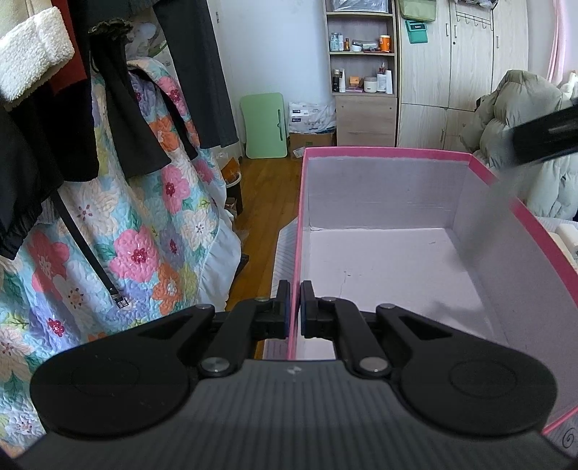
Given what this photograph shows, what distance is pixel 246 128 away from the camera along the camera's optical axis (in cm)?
226.8

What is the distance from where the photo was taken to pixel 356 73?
176.9cm

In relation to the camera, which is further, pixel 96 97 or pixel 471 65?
pixel 471 65

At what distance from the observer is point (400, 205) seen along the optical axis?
31.0 cm

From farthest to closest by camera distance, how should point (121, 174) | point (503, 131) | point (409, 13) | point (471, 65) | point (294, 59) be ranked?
point (294, 59), point (471, 65), point (409, 13), point (503, 131), point (121, 174)

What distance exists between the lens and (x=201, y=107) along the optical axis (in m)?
0.759

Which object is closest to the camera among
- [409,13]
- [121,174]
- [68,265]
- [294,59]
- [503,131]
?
[68,265]

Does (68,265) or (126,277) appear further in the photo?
(126,277)

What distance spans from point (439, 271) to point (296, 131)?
6.480 feet

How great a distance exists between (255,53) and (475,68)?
1702 mm

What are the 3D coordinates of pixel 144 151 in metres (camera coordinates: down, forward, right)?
(-0.204, 0.666, -0.415)

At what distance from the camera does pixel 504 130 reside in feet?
2.436

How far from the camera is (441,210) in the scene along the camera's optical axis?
0.308 metres

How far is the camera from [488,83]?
4.487ft

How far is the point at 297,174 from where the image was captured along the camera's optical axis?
81.15 inches

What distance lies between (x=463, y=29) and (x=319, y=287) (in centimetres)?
201.0

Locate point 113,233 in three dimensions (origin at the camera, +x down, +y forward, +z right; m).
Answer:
(0.022, 0.543, -0.425)

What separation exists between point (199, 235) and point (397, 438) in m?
0.997

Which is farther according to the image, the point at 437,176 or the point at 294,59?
the point at 294,59

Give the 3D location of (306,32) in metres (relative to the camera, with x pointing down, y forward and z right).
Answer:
(-1.461, 1.691, 0.119)

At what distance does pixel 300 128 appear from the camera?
80.29 inches

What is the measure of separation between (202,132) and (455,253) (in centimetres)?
80.6

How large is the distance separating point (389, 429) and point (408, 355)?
1.06 inches
